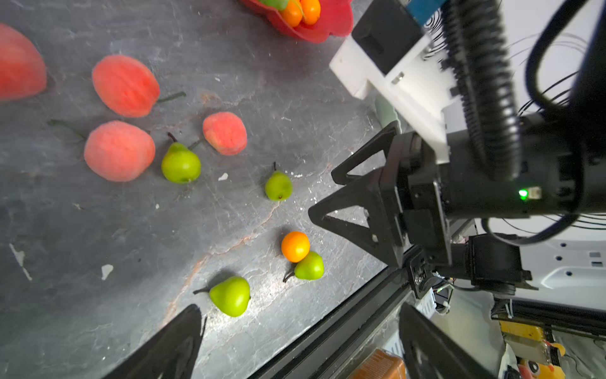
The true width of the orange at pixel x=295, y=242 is 32 mm.
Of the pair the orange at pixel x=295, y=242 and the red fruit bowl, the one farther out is the red fruit bowl.
